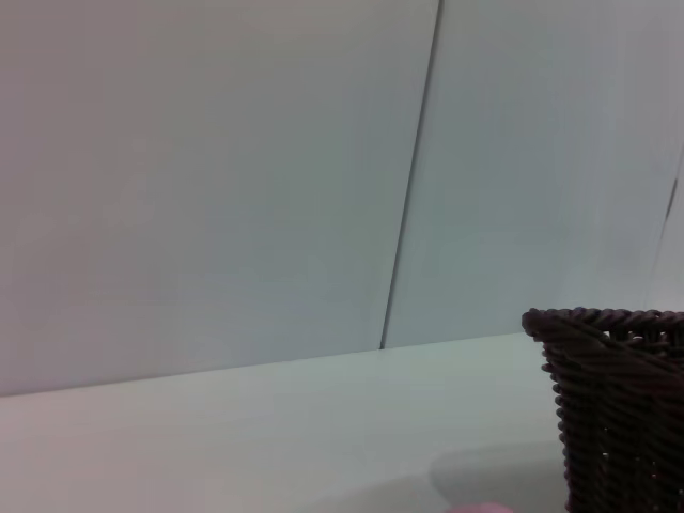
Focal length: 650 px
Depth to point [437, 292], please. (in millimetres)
About 613 mm.

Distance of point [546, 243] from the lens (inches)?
Approximately 25.9 in.

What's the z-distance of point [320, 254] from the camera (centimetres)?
Around 53.4 cm.

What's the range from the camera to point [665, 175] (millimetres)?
707 mm or so.

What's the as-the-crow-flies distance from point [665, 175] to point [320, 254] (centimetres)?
Estimated: 41.5 cm.

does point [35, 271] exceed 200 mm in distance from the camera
Yes

